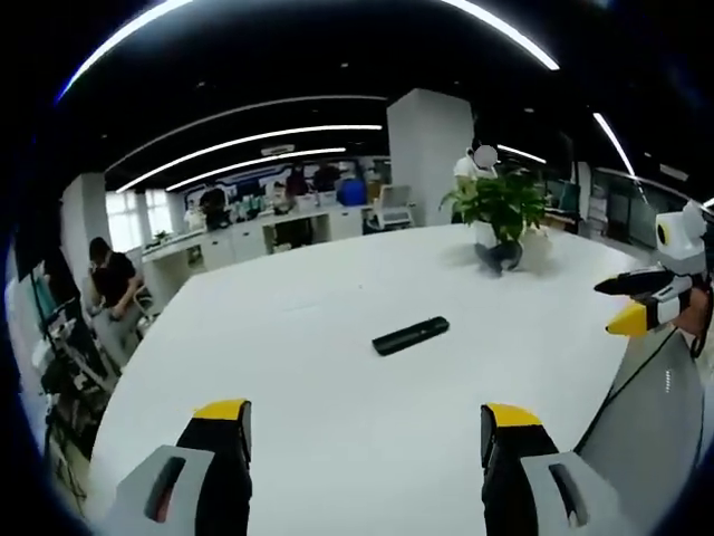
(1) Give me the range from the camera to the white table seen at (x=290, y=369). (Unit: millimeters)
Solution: 362 millimeters.
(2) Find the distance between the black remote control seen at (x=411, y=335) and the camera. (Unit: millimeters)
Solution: 407 millimeters.
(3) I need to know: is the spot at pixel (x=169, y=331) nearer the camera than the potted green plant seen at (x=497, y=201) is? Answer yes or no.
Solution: Yes.
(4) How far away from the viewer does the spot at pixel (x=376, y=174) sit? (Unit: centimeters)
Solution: 433.7 centimeters.
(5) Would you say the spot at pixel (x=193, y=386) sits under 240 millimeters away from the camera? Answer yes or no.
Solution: No.
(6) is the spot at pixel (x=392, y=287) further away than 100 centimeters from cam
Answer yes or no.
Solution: No.
